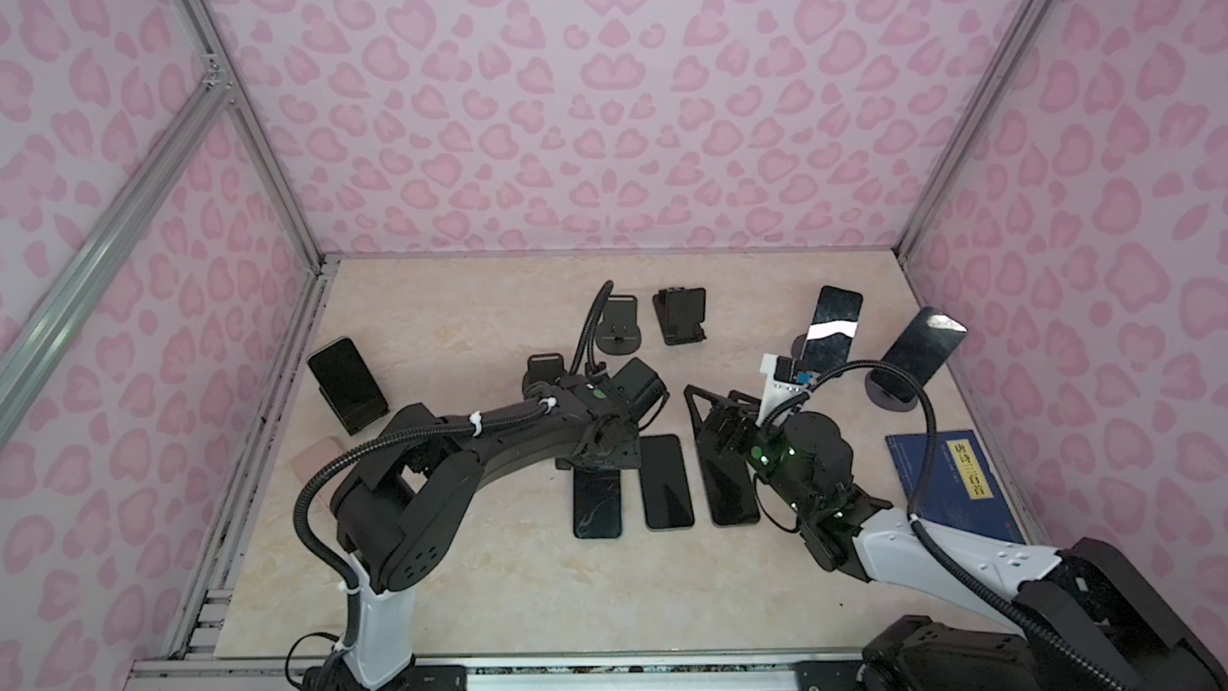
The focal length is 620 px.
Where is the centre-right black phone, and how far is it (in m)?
(665, 477), 0.929 m
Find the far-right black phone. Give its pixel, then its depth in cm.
(924, 346), 94.2 cm
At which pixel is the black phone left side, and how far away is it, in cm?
(346, 386), 92.3 cm
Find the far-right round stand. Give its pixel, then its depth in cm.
(882, 397), 102.6 cm
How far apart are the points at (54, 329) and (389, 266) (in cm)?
62.2
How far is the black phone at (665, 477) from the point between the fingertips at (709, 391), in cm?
16.6
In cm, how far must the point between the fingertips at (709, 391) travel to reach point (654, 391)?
13.1
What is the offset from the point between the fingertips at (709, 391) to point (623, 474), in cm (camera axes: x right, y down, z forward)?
-11.4, 13.3, 6.3
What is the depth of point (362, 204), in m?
1.167
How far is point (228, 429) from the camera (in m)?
0.991
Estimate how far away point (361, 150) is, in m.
1.074
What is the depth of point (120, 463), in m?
0.762
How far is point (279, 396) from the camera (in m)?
1.048
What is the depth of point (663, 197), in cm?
116.4
